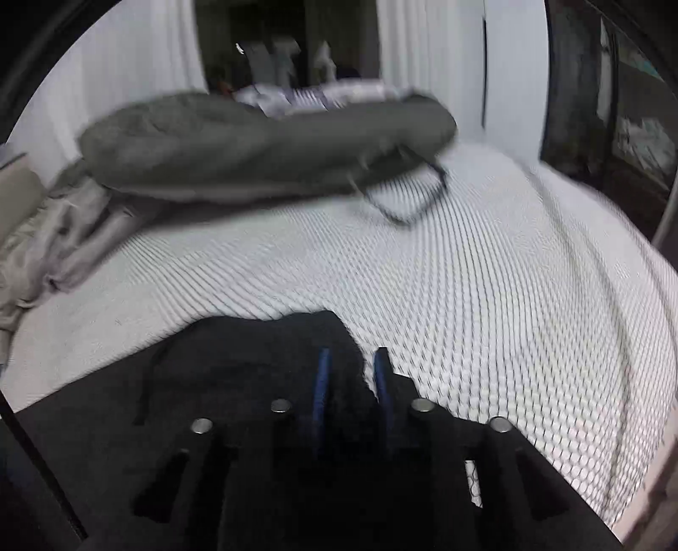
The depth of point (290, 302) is 11 inches.
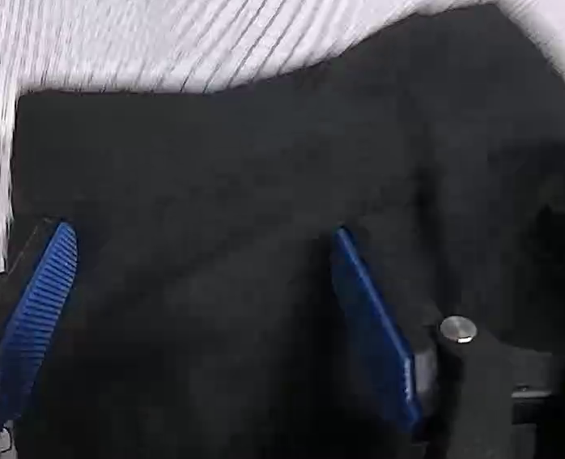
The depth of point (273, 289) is 5 inches.
